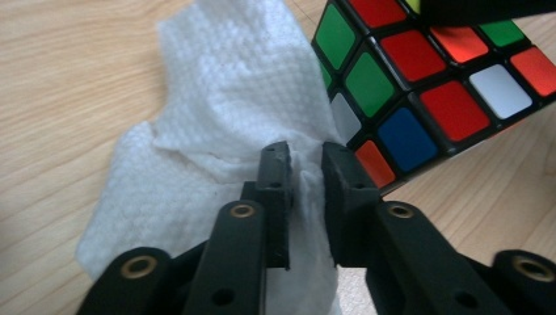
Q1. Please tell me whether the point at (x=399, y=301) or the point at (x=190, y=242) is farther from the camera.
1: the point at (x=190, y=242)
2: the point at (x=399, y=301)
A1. 1: the point at (x=190, y=242)

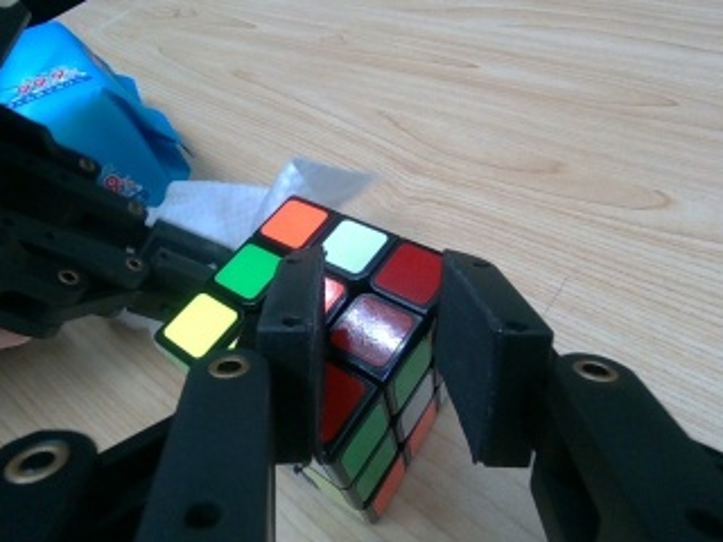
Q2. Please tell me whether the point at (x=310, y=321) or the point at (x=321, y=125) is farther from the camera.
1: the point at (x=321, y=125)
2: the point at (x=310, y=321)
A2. 1: the point at (x=321, y=125)

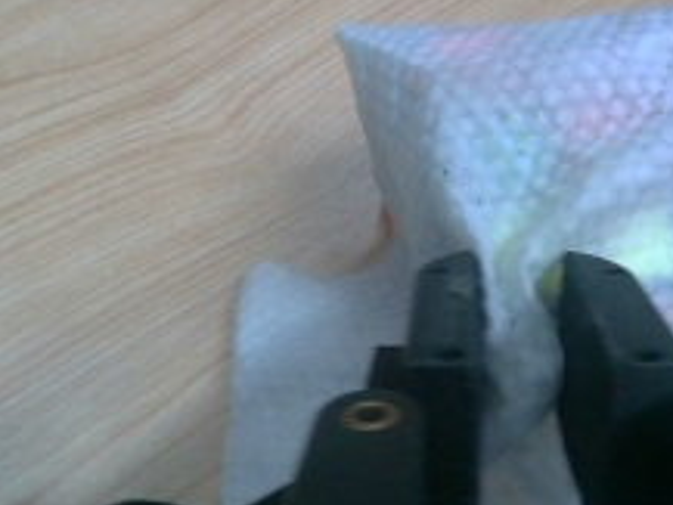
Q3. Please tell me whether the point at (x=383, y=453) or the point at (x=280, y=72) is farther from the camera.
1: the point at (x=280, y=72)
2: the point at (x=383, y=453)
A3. 1: the point at (x=280, y=72)

